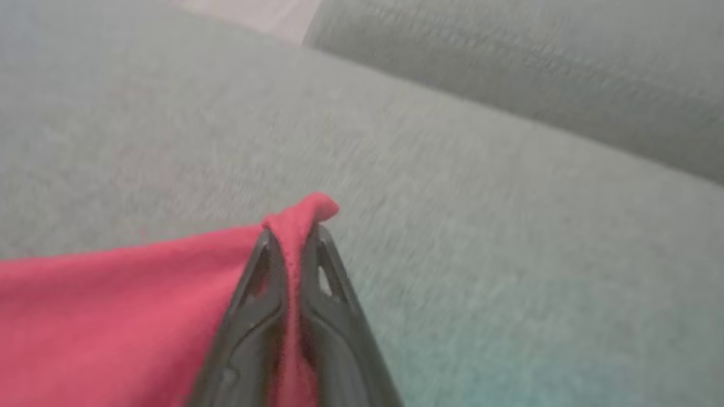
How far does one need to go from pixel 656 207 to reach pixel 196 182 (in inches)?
6.90

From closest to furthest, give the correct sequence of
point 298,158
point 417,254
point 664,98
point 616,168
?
point 417,254
point 298,158
point 616,168
point 664,98

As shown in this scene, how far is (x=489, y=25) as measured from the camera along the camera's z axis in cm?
33.3

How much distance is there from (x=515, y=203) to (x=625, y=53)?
20.4cm

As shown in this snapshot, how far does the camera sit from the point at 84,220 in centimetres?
14.0

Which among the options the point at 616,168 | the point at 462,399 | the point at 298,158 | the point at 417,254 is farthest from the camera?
the point at 616,168

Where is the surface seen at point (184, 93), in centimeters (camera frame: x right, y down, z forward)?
(-8.1, -5.1, 19.6)

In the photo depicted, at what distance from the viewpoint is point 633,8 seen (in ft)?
1.113

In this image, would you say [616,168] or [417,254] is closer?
[417,254]

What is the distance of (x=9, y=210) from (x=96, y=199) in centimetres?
2.9

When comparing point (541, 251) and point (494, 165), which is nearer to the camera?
point (541, 251)

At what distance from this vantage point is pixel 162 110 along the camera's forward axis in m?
0.186

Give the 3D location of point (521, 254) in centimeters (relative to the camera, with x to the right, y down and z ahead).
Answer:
(5.2, 1.7, 15.8)

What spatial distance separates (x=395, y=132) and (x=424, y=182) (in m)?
0.031

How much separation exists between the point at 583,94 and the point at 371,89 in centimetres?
16.6

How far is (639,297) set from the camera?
6.00 inches

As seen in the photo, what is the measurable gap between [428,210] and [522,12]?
0.778 ft

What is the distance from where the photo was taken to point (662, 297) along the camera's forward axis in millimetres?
154

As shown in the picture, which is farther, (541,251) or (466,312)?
(541,251)

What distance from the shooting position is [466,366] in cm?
12.4

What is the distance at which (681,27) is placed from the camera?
1.075 ft

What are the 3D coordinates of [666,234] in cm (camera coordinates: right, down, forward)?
(10.9, 1.1, 17.8)

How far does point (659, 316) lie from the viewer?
0.148 m
